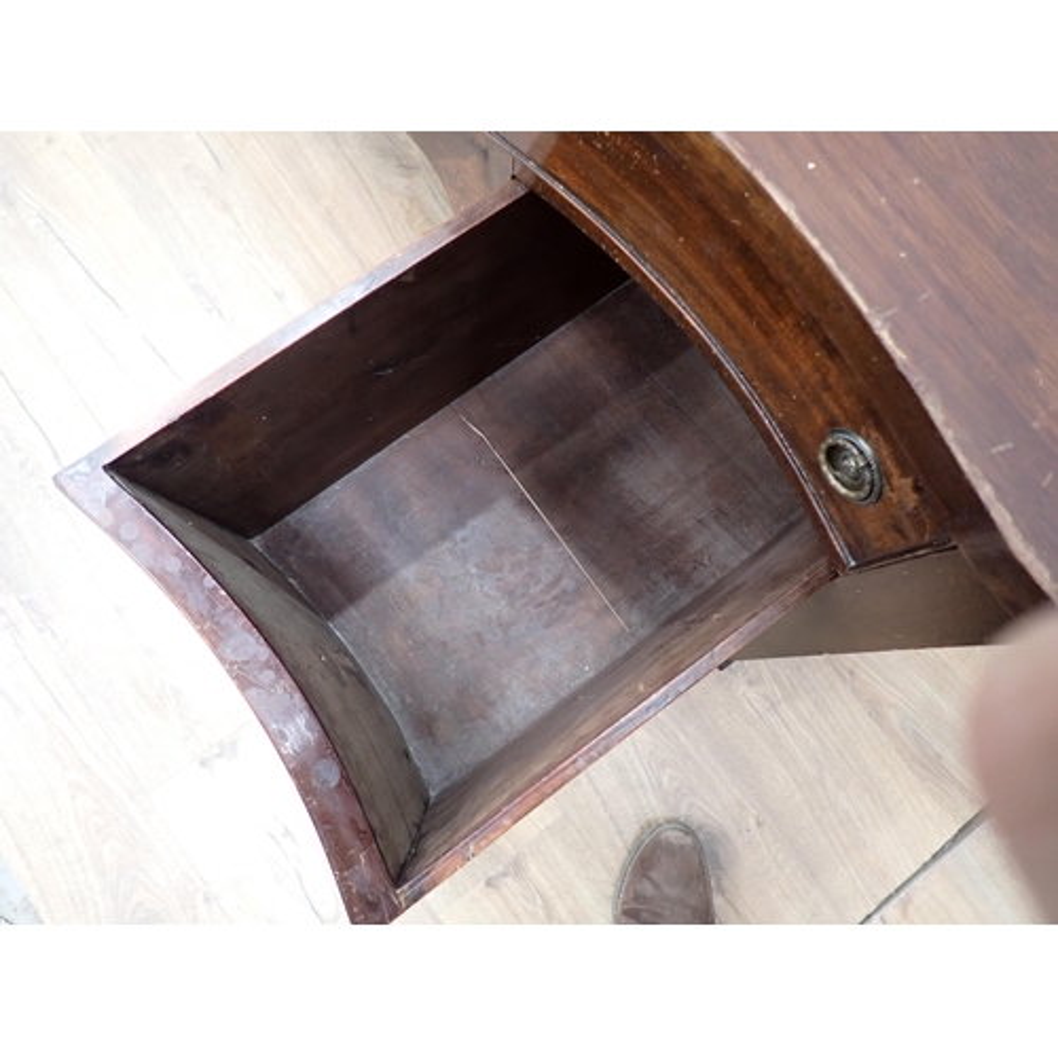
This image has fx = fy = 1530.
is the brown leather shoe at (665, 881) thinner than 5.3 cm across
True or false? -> false
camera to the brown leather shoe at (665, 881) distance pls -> 159 cm
